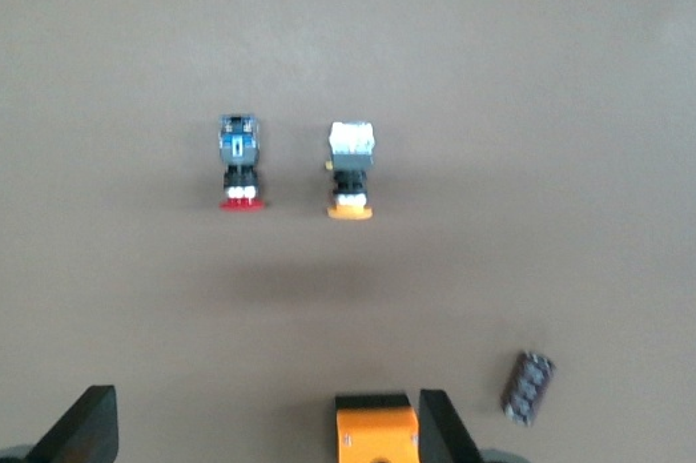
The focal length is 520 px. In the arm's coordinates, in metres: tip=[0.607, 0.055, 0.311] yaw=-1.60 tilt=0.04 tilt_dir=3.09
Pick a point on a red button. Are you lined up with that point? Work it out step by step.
Red button: pixel (241, 162)
Going straight down, the gripper lands at: (291, 227)
Gap right in the picture: about -0.040 m
Gap up in the picture: about 0.061 m
Picture right, in the arm's axes = (cos(yaw), sin(yaw)) = (cos(-1.60), sin(-1.60)) = (-0.029, -1.000)
Picture up, in the arm's axes = (-sin(yaw), cos(yaw)) = (1.000, -0.029)
Move = gap right * picture right + gap up * picture up = -0.040 * (-0.029, -1.000) + 0.061 * (1.000, -0.029) = (0.062, 0.038) m
New position = tip + move = (0.607, 0.055) + (0.062, 0.038) = (0.669, 0.093) m
Length of the move = sqrt(0.062^2 + 0.038^2) = 0.073 m
Lined up (within 0.02 m)? 0.073 >= 0.02, so no
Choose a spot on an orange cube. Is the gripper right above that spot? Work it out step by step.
Orange cube: pixel (375, 453)
Going straight down, the gripper lands at: (291, 227)
Gap right in the picture: about 0.070 m
Gap up in the picture: about -0.191 m
Picture right, in the arm's axes = (cos(yaw), sin(yaw)) = (cos(-1.60), sin(-1.60)) = (-0.029, -1.000)
Picture up, in the arm's axes = (-sin(yaw), cos(yaw)) = (1.000, -0.029)
Move = gap right * picture right + gap up * picture up = 0.070 * (-0.029, -1.000) + (-0.191) * (1.000, -0.029) = (-0.193, -0.064) m
New position = tip + move = (0.607, 0.055) + (-0.193, -0.064) = (0.414, -0.009) m
Length of the move = sqrt((-0.193)^2 + (-0.064)^2) = 0.203 m
Lined up (within 0.02 m)? 0.203 >= 0.02, so no
